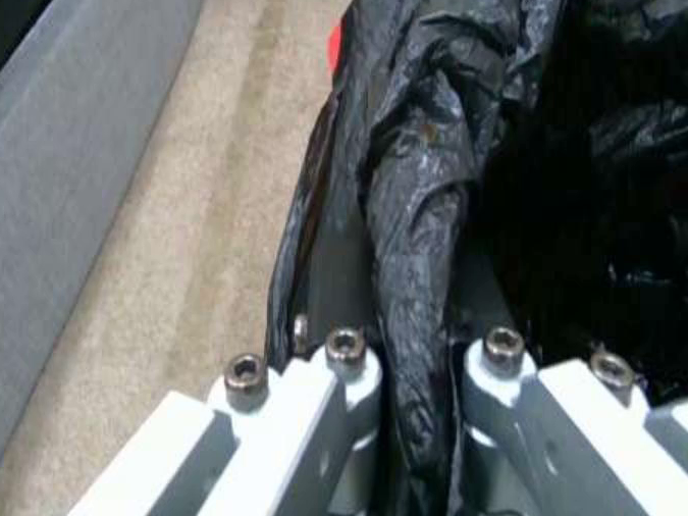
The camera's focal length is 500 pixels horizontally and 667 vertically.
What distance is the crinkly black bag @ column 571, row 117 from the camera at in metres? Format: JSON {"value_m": 0.162}
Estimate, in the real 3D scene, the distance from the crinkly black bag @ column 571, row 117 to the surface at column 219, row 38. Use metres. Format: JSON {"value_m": 0.778}
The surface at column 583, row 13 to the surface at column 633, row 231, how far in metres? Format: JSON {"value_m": 0.073}
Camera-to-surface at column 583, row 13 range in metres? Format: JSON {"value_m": 0.141}
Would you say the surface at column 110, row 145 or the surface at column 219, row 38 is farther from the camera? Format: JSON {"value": "surface at column 219, row 38"}
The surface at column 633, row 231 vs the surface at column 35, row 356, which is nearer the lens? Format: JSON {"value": "surface at column 633, row 231"}
